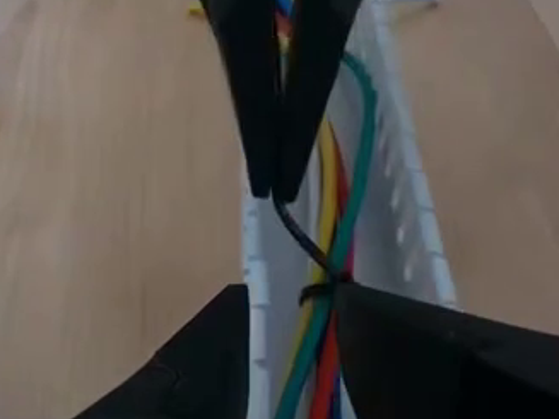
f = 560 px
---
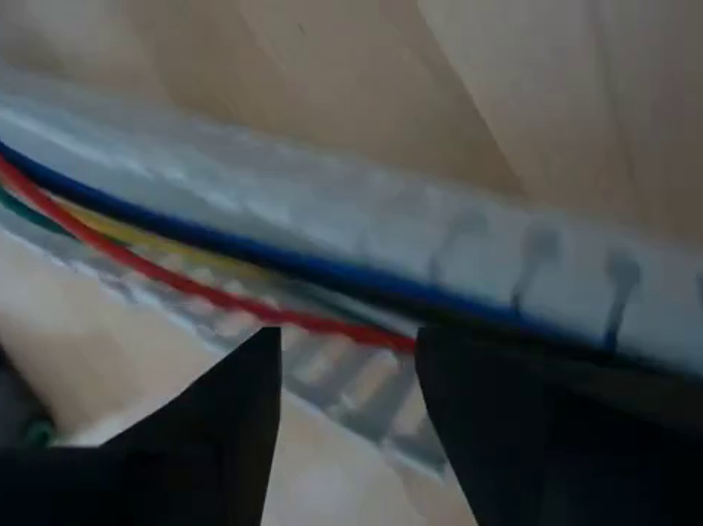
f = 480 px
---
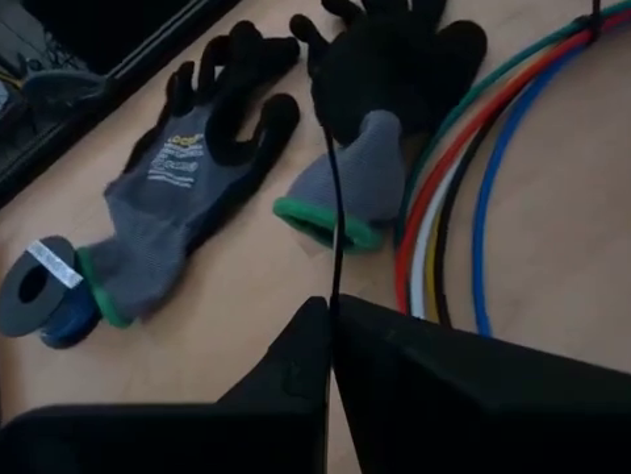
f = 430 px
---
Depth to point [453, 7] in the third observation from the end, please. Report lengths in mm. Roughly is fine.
294 mm

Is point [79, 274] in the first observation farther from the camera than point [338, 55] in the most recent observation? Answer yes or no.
no

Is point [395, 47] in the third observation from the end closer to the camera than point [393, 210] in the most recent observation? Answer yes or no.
no

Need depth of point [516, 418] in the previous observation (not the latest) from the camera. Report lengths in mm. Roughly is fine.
71 mm

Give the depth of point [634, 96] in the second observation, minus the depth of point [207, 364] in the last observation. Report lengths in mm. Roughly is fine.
-124 mm

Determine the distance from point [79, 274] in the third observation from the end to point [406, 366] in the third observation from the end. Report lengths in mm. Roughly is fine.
150 mm

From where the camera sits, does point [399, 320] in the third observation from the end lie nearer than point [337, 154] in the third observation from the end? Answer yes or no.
yes

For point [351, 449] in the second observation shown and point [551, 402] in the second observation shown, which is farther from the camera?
point [351, 449] in the second observation shown

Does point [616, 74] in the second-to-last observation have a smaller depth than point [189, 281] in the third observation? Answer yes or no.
yes

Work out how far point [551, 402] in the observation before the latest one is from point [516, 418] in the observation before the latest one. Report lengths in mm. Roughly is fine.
5 mm

